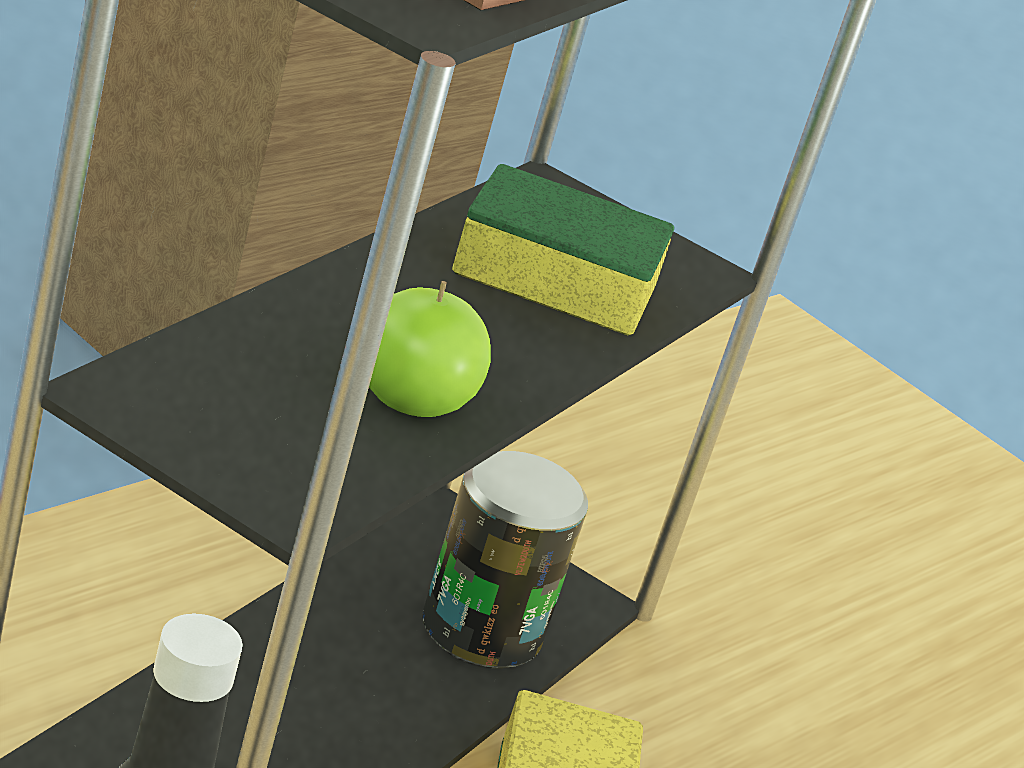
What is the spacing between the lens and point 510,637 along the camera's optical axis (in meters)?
1.368

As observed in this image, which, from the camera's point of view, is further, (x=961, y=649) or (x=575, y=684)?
(x=961, y=649)

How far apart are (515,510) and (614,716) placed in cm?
12.8

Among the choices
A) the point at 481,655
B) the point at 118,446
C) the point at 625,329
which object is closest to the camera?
the point at 118,446

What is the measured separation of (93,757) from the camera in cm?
123.3

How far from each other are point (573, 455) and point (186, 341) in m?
0.522

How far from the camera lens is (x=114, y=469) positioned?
2509 mm

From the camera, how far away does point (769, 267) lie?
1341 mm

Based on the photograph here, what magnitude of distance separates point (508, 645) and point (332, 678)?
10.6cm

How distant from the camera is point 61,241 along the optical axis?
1024 mm

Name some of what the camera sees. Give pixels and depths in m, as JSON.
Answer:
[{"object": "can", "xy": [504, 559], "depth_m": 1.337}]

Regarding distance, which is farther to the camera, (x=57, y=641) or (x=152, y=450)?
(x=57, y=641)

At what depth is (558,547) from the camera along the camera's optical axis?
4.401ft

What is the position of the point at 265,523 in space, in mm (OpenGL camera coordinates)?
(-108, -61, -1030)

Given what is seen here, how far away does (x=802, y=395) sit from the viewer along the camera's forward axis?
5.802ft

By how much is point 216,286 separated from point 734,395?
2.979 ft

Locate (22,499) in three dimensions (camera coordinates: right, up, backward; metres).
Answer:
(-0.228, -0.054, -1.097)

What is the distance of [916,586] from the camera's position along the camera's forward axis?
158.7cm
